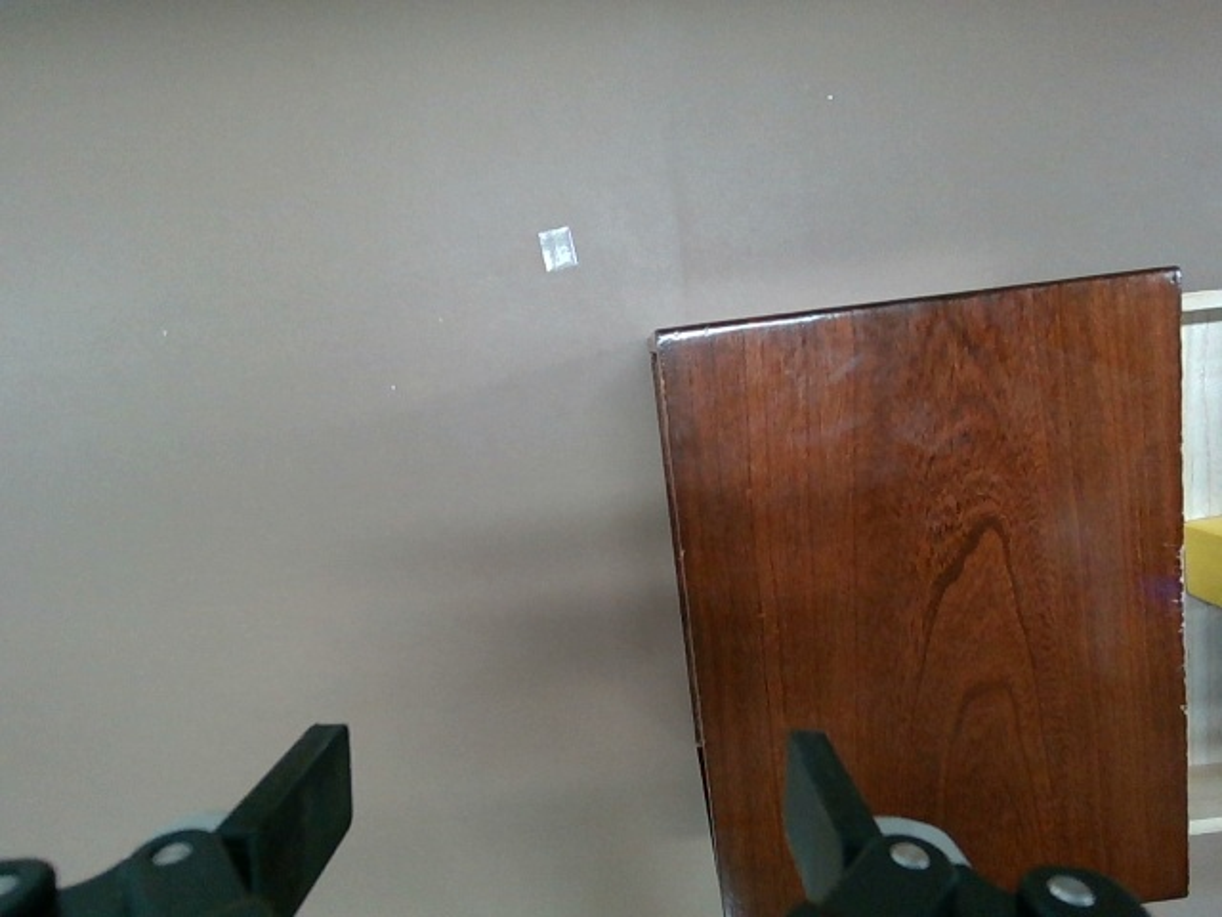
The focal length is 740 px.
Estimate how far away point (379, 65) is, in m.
0.536
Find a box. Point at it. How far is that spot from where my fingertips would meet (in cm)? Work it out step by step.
Where the fingertips would meet: pixel (570, 746), depth: about 16.4 cm
Box: pixel (936, 575), depth: about 37.7 cm
Forward = object depth - fingertip depth = 37.7 - 16.4 = 21.3 cm
Right of the fingertips: about 17.4 cm
Down from the fingertips: about -0.6 cm
Distance = sqrt(forward^2 + right^2 + down^2) = sqrt(21.3^2 + 17.4^2 + (-0.6)^2) = 27.5 cm
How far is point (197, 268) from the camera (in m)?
0.559
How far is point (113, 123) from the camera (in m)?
0.544
